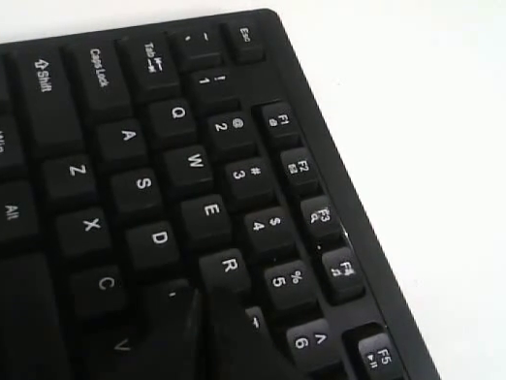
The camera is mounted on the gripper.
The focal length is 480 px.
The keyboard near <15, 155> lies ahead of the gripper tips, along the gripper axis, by 4.7 centimetres.
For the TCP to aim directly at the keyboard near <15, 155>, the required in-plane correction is 5.8 centimetres to the left and 3.8 centimetres up.
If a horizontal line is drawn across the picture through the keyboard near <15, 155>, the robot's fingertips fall below it.
